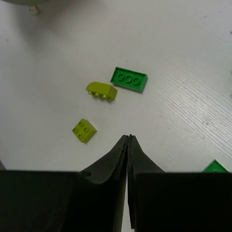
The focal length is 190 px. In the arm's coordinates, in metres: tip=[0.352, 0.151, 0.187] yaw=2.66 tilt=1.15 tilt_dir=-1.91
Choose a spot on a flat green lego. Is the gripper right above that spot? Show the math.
Flat green lego: pixel (129, 79)
Where the gripper would land: (165, 152)
Offset right in the image ≈ -0.059 m
Offset up in the image ≈ 0.134 m
Image right, in the arm's axes = (cos(yaw), sin(yaw)) = (cos(2.66), sin(2.66)) = (-0.886, 0.463)
Image up, in the arm's axes = (-sin(yaw), cos(yaw)) = (-0.463, -0.886)
Move = offset right × image right + offset up × image up = -0.059 × (-0.886, 0.463) + 0.134 × (-0.463, -0.886) = (-0.010, -0.146) m
New position = tip + move = (0.352, 0.151) + (-0.010, -0.146) = (0.342, 0.005) m
Length of the move = √((-0.010)² + (-0.146)²) = 0.146 m
Lined up (within 0.02 m)? 0.146 ≥ 0.02, so no
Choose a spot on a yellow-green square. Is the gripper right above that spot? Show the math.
Yellow-green square: pixel (84, 131)
Where the gripper would land: (165, 152)
Offset right in the image ≈ -0.140 m
Offset up in the image ≈ 0.039 m
Image right, in the arm's axes = (cos(yaw), sin(yaw)) = (cos(2.66), sin(2.66)) = (-0.886, 0.463)
Image up, in the arm's axes = (-sin(yaw), cos(yaw)) = (-0.463, -0.886)
Move = offset right × image right + offset up × image up = -0.140 × (-0.886, 0.463) + 0.039 × (-0.463, -0.886) = (0.106, -0.099) m
New position = tip + move = (0.352, 0.151) + (0.106, -0.099) = (0.458, 0.052) m
Length of the move = √(0.106² + (-0.099)²) = 0.145 m
Lined up (within 0.02 m)? 0.145 ≥ 0.02, so no
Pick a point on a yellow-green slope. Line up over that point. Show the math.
Yellow-green slope: pixel (101, 90)
Where the gripper would land: (165, 152)
Offset right in the image ≈ -0.103 m
Offset up in the image ≈ 0.108 m
Image right, in the arm's axes = (cos(yaw), sin(yaw)) = (cos(2.66), sin(2.66)) = (-0.886, 0.463)
Image up, in the arm's axes = (-sin(yaw), cos(yaw)) = (-0.463, -0.886)
Move = offset right × image right + offset up × image up = -0.103 × (-0.886, 0.463) + 0.108 × (-0.463, -0.886) = (0.041, -0.143) m
New position = tip + move = (0.352, 0.151) + (0.041, -0.143) = (0.393, 0.008) m
Length of the move = √(0.041² + (-0.143)²) = 0.149 m
Lined up to begin with (within 0.02 m)? 0.149 ≥ 0.02, so no
